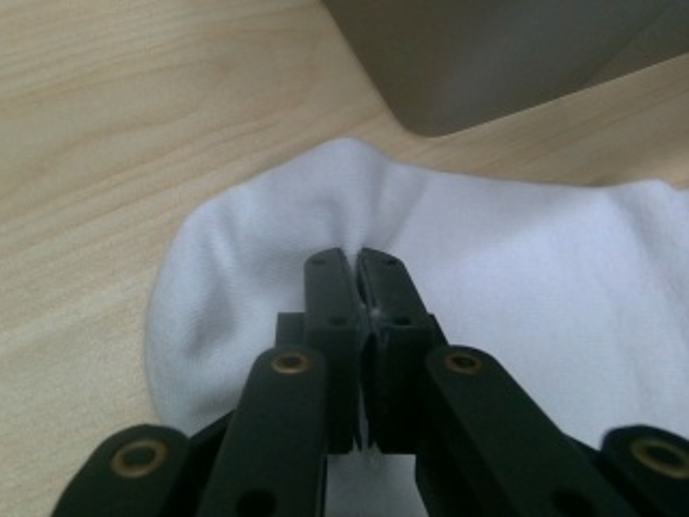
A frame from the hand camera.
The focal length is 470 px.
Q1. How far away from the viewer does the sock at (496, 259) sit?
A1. approx. 128 millimeters

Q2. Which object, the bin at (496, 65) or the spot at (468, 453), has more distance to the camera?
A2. the bin at (496, 65)

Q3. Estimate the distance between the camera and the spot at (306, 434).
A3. approx. 56 millimeters

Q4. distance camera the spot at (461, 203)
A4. approx. 132 millimeters

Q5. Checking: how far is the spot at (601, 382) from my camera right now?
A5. approx. 123 millimeters

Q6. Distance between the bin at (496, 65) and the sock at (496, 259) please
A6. approx. 49 millimeters

